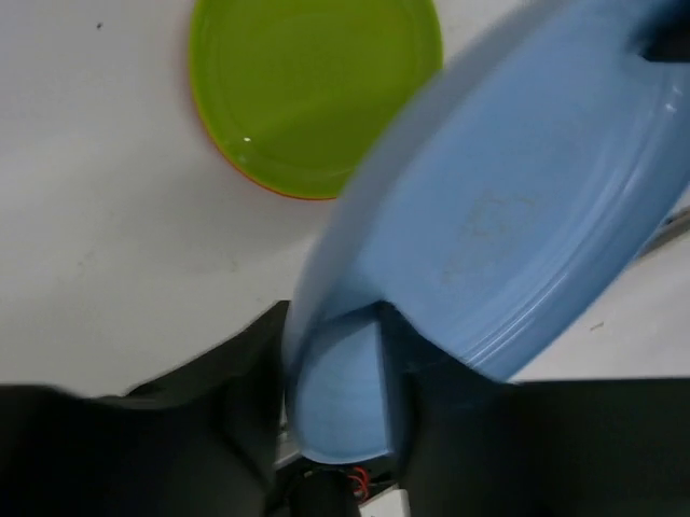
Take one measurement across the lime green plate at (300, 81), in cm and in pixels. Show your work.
Real span ≈ 13.1 cm
Edge pixels: (195, 99), (406, 99)
Span in the image = 406 - 195 = 211 px
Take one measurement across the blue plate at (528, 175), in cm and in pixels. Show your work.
Real span ≈ 16.2 cm
Edge pixels: (290, 420), (642, 58)
Span in the image = √((642 - 290)² + (420 - 58)²) = 505 px
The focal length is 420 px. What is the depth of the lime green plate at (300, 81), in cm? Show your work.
Depth = focal length · real span / span in the image = 420 · 13.1 / 211 = 26.1 cm
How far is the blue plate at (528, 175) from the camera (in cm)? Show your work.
Depth = focal length · real span / span in the image = 420 · 16.2 / 505 = 13.5 cm
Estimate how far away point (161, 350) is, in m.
0.312
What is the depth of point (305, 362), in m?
0.123
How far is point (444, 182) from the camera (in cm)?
12.3
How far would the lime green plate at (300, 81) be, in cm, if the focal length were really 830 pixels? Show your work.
Depth = focal length · real span / span in the image = 830 · 13.1 / 211 = 51.5 cm
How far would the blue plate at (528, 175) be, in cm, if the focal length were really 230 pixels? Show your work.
Depth = focal length · real span / span in the image = 230 · 16.2 / 505 = 7.4 cm
